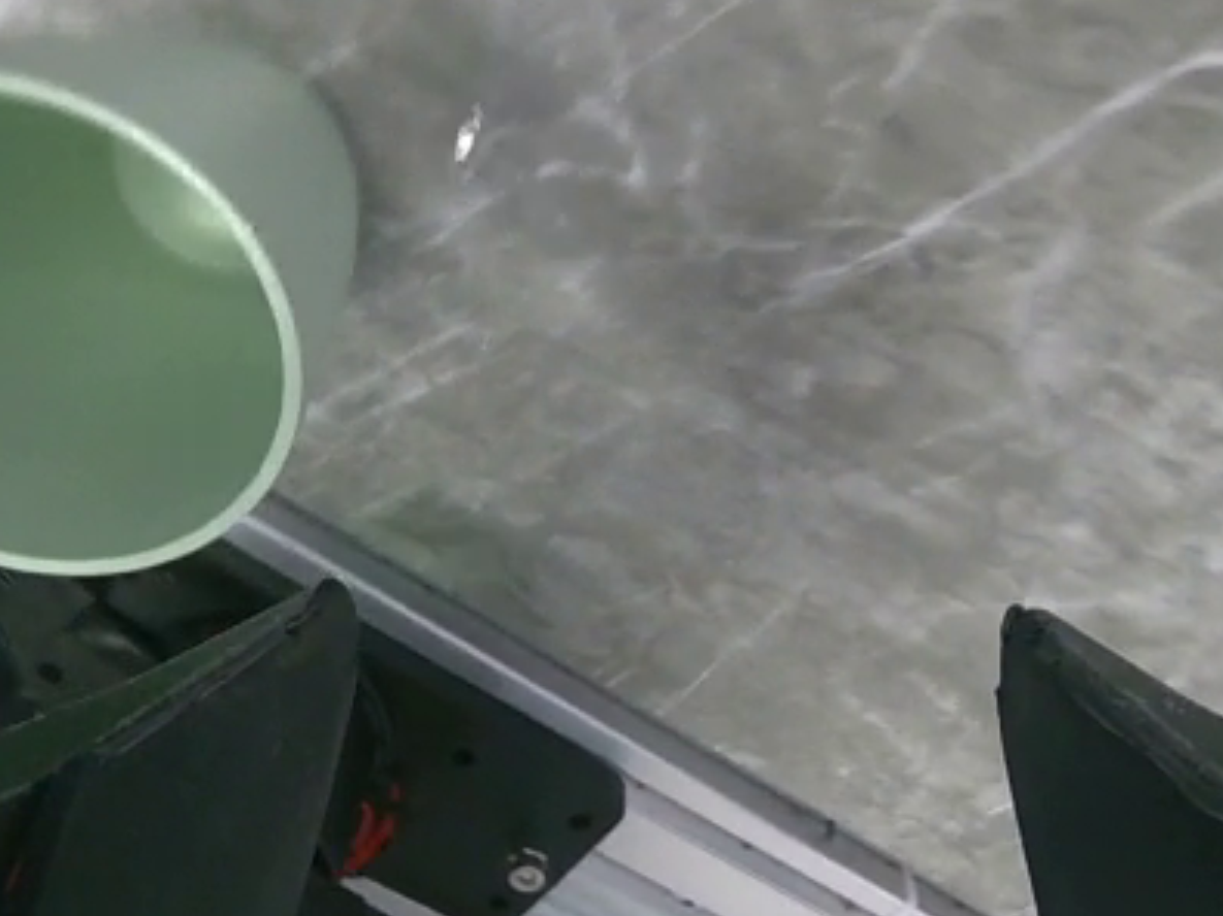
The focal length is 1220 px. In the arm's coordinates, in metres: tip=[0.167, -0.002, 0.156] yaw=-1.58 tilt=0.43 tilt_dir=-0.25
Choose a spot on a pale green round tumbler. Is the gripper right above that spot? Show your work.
Pale green round tumbler: pixel (41, 273)
Spot straight below the gripper: (635, 271)
Offset right in the picture: about -0.115 m
Offset up in the picture: about 0.014 m
Picture right, in the arm's axes = (cos(yaw), sin(yaw)) = (cos(-1.58), sin(-1.58)) = (-0.009, -1.000)
Picture up, in the arm's axes = (-sin(yaw), cos(yaw)) = (1.000, -0.009)
Move = offset right * picture right + offset up * picture up = -0.115 * (-0.009, -1.000) + 0.014 * (1.000, -0.009) = (0.015, 0.115) m
Goal = tip + move = (0.167, -0.002) + (0.015, 0.115) = (0.182, 0.113) m
Length of the move = sqrt(0.015^2 + 0.115^2) = 0.116 m
Lined up (within 0.02 m)? 0.116 >= 0.02, so no
